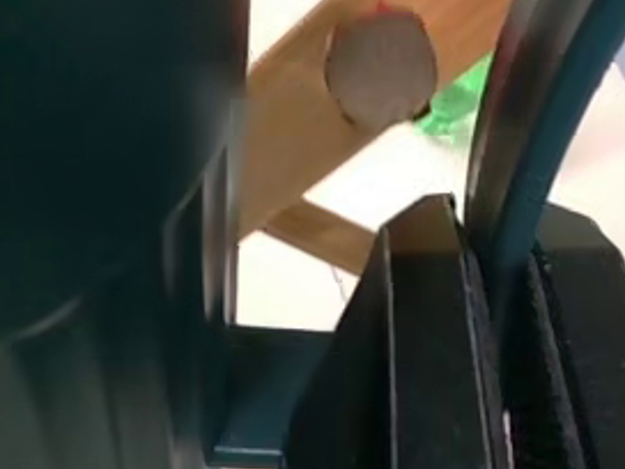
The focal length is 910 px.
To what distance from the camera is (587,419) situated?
63mm

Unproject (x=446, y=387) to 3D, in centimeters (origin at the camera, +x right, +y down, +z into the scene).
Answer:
(1.0, 1.1, 6.5)

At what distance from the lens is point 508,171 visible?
71mm

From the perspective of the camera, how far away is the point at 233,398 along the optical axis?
0.355 feet

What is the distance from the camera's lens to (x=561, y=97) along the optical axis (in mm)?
66

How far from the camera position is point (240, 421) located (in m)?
0.11

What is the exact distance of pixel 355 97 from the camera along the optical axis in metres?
0.13

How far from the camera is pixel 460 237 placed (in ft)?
0.25

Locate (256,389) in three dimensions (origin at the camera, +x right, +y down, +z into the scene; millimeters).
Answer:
(-7, 18, 110)

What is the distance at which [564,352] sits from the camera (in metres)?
0.07

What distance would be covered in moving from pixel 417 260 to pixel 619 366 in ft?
0.06

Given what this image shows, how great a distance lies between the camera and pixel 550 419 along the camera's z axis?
0.07 metres

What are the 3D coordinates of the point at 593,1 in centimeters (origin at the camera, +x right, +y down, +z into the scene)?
(2.0, -1.6, 6.2)
